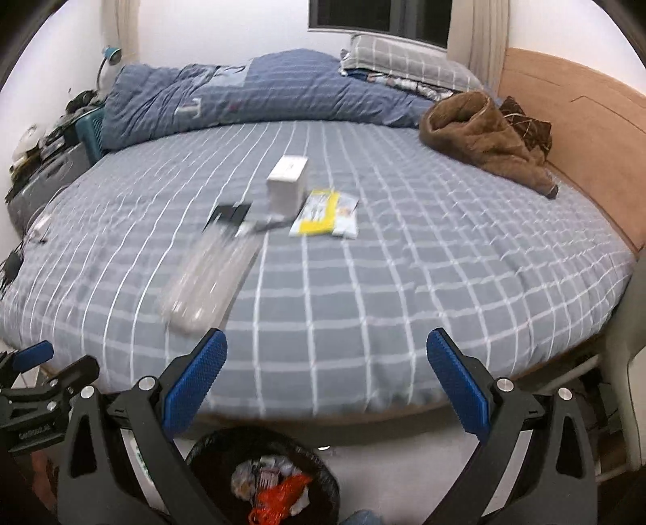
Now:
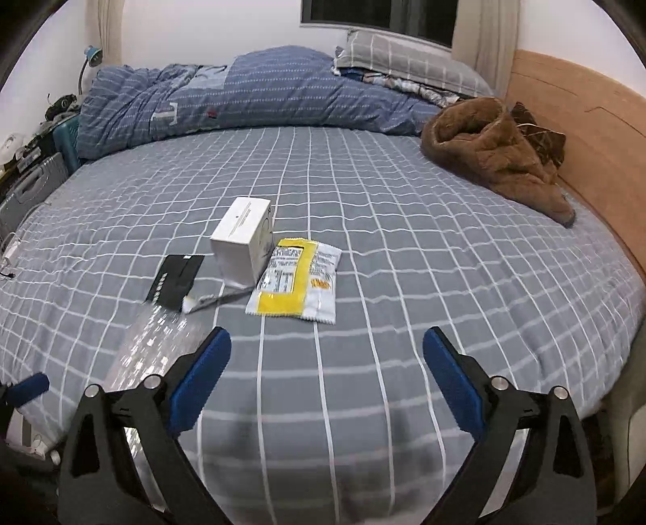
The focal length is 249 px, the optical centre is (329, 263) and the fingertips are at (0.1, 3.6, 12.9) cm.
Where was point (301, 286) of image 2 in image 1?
[331, 215]
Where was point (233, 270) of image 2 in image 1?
[281, 204]
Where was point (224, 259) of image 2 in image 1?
[275, 195]
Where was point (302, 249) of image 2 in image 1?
[329, 195]
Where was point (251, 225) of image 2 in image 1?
[296, 171]
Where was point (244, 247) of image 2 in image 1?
[292, 184]
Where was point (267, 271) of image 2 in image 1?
[304, 208]
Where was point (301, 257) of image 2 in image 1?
[329, 199]
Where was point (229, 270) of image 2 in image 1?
[277, 204]
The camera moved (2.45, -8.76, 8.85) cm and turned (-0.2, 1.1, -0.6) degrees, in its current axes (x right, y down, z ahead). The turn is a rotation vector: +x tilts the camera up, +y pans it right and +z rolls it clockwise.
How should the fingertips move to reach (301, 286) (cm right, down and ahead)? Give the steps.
Match in image 1: (331, 215)
Lens distortion: small
Corrected for the turn = (331, 215) rotated by (0.2, -1.1, 0.6) degrees = (327, 214)
Parallax in y = 214 - 286 = -72 px
Pixels from centre = 214 - 263 = -49 px
Depth = (focal length * move down - pixels from centre * move ahead) / parallax = (249 * (-8.76) - (-49) * 8.85) / (-72) = (-2181.24 - (-433.65)) / (-72) = -1747.59 / (-72) = 24.3 cm
Right of the camera = (x - centre x) * depth / focal length = (301 - 329) * 24.3 / 249 = -2.7 cm
Down from the camera = (y - centre y) * depth / focal length = (286 - 263) * 24.3 / 249 = 2.2 cm
Offset = (right, down, depth) - fingertips = (-2.7, 2.2, 24.3) - (0.1, 3.6, 12.9) = (-2.8, -1.4, 11.4) cm
Is that point where the fingertips would close? no
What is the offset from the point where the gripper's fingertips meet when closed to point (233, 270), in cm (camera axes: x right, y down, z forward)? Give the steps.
Match in image 1: (281, 204)
Lens distortion: small
Corrected for the turn = (281, 204) rotated by (0.2, -1.1, 0.6) degrees = (277, 202)
Parallax in y = 202 - 270 = -68 px
Pixels from centre = 202 - 263 = -61 px
Depth = (focal length * move down - pixels from centre * move ahead) / parallax = (249 * (-8.76) - (-61) * 8.85) / (-68) = (-2181.24 - (-539.85)) / (-68) = -1641.39 / (-68) = 24.1 cm
Right of the camera: about -9.8 cm
Down from the camera: about 0.7 cm
Offset = (right, down, depth) - fingertips = (-9.8, 0.7, 24.1) - (0.1, 3.6, 12.9) = (-9.9, -2.9, 11.2) cm
Is that point where the fingertips would close? no
